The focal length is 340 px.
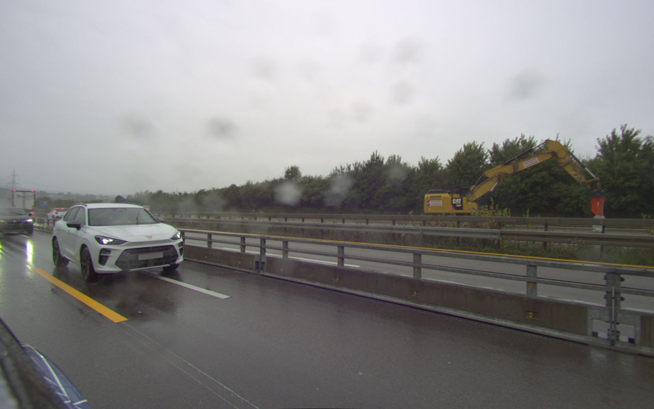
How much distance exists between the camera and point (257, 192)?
6034 centimetres

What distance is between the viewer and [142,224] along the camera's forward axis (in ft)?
26.0

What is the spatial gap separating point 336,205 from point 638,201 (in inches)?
1242

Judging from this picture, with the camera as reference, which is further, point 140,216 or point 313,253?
point 313,253

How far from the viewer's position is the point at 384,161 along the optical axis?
1776 inches

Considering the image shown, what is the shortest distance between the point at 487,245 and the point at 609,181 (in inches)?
981

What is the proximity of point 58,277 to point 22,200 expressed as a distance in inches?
2220

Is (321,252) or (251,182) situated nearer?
(321,252)

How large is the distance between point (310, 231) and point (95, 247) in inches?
443

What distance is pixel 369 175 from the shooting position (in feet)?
145

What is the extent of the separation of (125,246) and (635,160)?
118 feet

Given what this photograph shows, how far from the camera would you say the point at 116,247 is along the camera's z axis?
280 inches

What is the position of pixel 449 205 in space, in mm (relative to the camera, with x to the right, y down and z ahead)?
(9151, 147, 24390)

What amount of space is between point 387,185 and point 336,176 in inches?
350

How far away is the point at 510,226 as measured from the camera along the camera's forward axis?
36.4ft

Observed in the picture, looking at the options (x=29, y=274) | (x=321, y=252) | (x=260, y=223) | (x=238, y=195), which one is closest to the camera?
(x=29, y=274)

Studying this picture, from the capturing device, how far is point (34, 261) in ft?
31.5

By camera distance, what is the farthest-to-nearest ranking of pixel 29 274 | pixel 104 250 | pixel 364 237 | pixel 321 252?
1. pixel 364 237
2. pixel 321 252
3. pixel 29 274
4. pixel 104 250

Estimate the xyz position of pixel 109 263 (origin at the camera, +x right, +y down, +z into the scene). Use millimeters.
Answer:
(-4449, 1228, 7112)

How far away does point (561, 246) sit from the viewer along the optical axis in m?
10.4

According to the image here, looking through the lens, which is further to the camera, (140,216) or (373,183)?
(373,183)

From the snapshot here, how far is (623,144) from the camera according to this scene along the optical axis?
27554mm

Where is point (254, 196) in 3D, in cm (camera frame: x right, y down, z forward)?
(-1160, -111, 5895)
